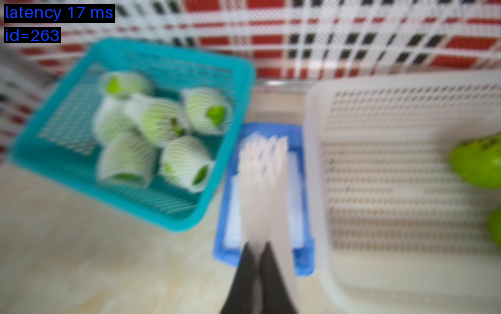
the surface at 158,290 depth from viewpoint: 28.2 cm.
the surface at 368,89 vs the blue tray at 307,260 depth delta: 4.3 cm.
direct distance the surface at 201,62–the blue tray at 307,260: 33.9 cm.
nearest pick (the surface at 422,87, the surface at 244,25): The surface at 422,87.
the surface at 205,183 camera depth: 25.3 cm.
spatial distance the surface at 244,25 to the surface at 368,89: 25.0 cm.
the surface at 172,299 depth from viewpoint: 27.5 cm.
